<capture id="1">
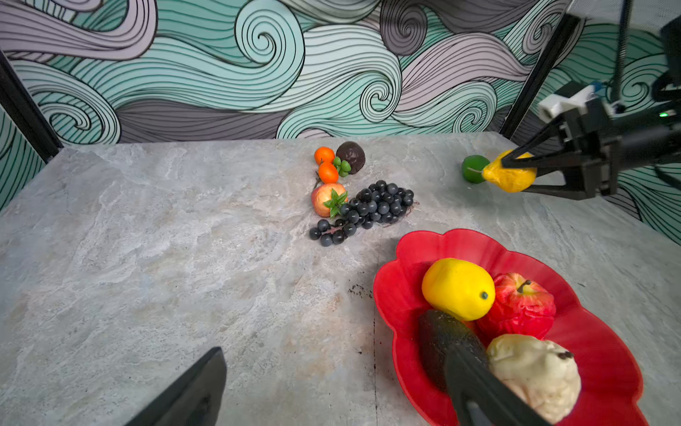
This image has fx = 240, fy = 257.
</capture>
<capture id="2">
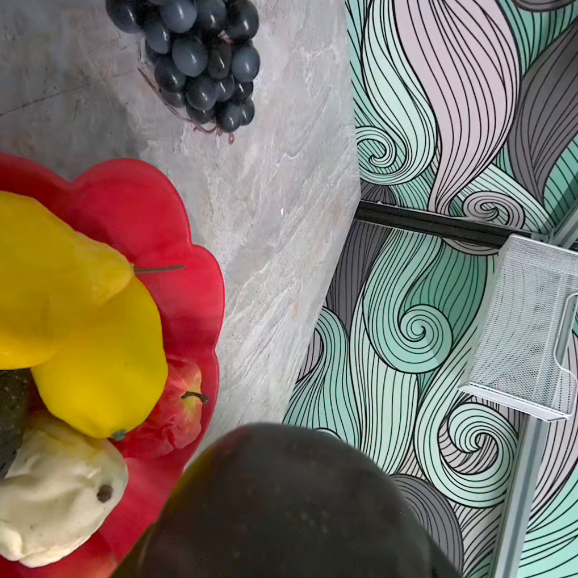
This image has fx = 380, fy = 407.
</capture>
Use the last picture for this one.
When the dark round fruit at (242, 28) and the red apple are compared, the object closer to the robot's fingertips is the red apple.
